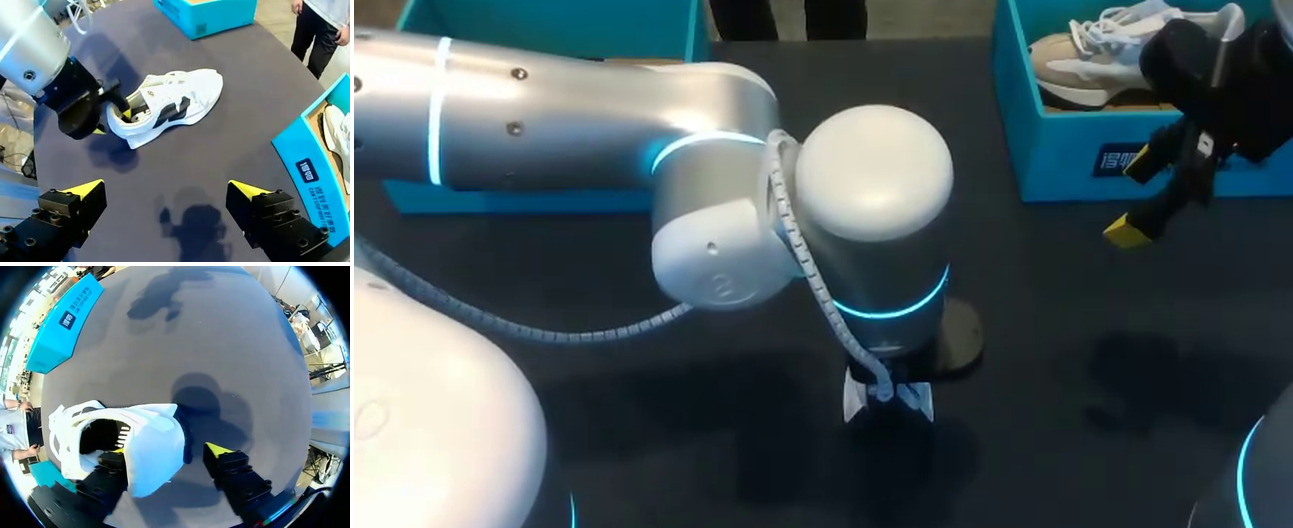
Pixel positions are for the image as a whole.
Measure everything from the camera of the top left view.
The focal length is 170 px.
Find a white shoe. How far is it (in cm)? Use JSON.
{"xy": [172, 104], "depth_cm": 34.5}
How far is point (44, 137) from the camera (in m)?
0.45
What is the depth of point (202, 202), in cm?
32.9
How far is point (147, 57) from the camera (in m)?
0.52
